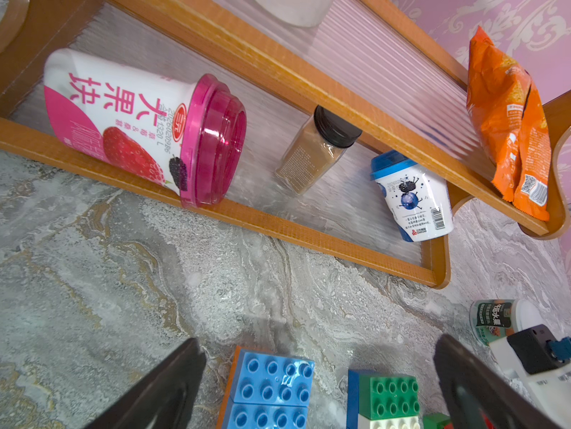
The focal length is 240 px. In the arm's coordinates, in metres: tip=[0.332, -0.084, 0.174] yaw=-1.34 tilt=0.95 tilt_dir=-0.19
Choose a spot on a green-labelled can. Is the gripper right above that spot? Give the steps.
Green-labelled can: pixel (499, 319)
Going straight down, the gripper lands at: (234, 325)
Offset right in the image ≈ 0.366 m
Offset up in the image ≈ 0.000 m
Image right, in the arm's axes = (cos(yaw), sin(yaw)) = (cos(-1.34), sin(-1.34)) = (0.229, -0.973)
Image up, in the arm's axes = (-sin(yaw), cos(yaw)) = (0.973, 0.229)
Move = offset right × image right + offset up × image up = 0.366 × (0.229, -0.973) + 0.000 × (0.973, 0.229) = (0.084, -0.356) m
New position = tip + move = (0.332, -0.084) + (0.084, -0.356) = (0.416, -0.440) m
Length of the move = √(0.084² + (-0.356)²) = 0.366 m
Lined up (within 0.02 m)? 0.366 ≥ 0.02, so no
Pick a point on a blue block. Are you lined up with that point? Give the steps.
Blue block: pixel (269, 390)
Going straight down, the gripper lands at: (234, 325)
Offset right in the image ≈ 0.024 m
Offset up in the image ≈ -0.043 m
Image right, in the arm's axes = (cos(yaw), sin(yaw)) = (cos(-1.34), sin(-1.34)) = (0.229, -0.973)
Image up, in the arm's axes = (-sin(yaw), cos(yaw)) = (0.973, 0.229)
Move = offset right × image right + offset up × image up = 0.024 × (0.229, -0.973) + (-0.043) × (0.973, 0.229) = (-0.036, -0.033) m
New position = tip + move = (0.332, -0.084) + (-0.036, -0.033) = (0.296, -0.117) m
Length of the move = √((-0.036)² + (-0.033)²) = 0.049 m
Lined up (within 0.02 m)? 0.049 ≥ 0.02, so no
